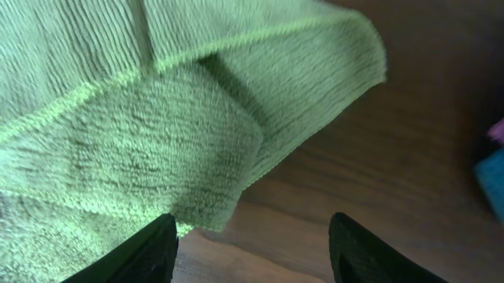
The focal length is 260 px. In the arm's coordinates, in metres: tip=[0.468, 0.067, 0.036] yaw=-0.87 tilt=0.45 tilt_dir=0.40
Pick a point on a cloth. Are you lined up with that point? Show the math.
Cloth: pixel (165, 93)
Spot straight below the gripper: (237, 203)
Gap right in the image ≈ -0.032 m
Gap up in the image ≈ 0.053 m
Image right, in the arm's axes = (cos(yaw), sin(yaw)) = (cos(-0.87), sin(-0.87)) = (0.645, -0.764)
Image up, in the arm's axes = (-sin(yaw), cos(yaw)) = (0.764, 0.645)
Move = gap right · image right + gap up · image up = -0.032 · (0.645, -0.764) + 0.053 · (0.764, 0.645) = (0.020, 0.059) m
Goal = tip + move = (0.468, 0.067) + (0.020, 0.059) = (0.488, 0.126) m
Length of the move = √(0.020² + 0.059²) = 0.062 m
Lined up (within 0.02 m)? 0.062 ≥ 0.02, so no
